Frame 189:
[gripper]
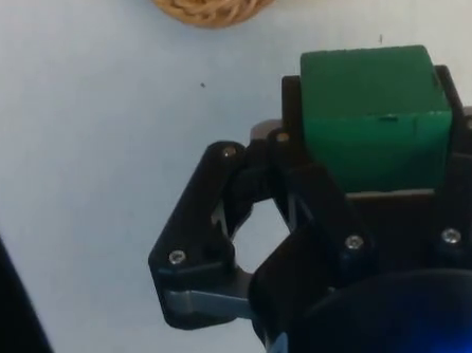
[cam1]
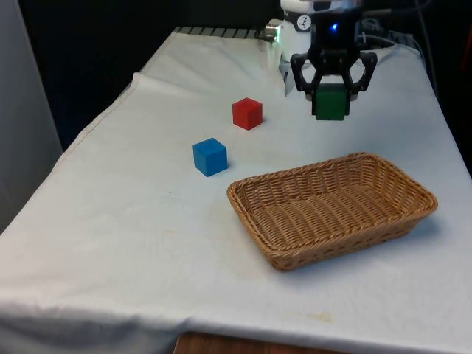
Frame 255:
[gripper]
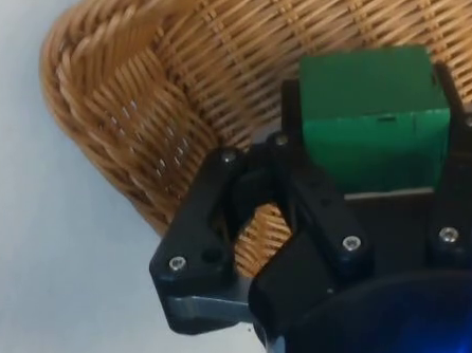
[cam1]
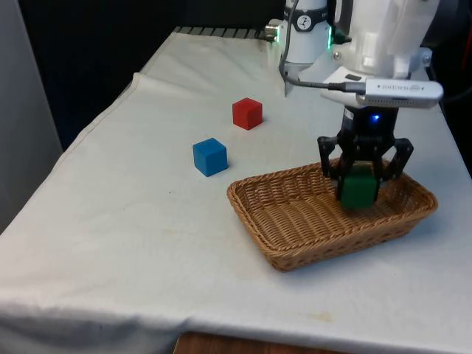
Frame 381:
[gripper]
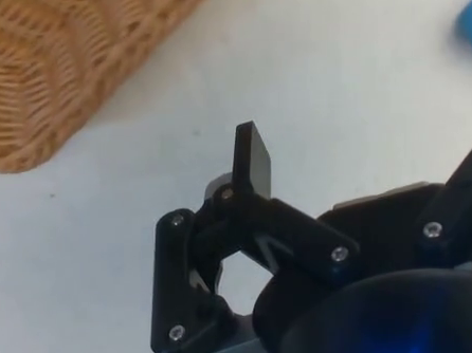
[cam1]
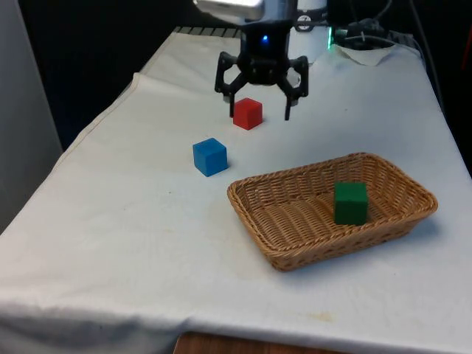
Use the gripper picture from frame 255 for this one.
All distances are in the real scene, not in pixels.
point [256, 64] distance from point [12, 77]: 12 cm
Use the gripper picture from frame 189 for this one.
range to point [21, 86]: 43 cm
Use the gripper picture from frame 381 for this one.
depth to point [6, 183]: 45 cm
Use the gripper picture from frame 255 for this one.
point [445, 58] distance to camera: 28 cm
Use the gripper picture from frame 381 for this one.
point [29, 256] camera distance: 49 cm
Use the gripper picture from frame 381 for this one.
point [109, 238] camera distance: 48 cm
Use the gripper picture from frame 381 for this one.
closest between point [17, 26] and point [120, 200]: point [17, 26]
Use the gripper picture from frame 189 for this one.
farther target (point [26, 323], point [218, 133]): point [26, 323]
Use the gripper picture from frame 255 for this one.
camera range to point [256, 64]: 29 cm
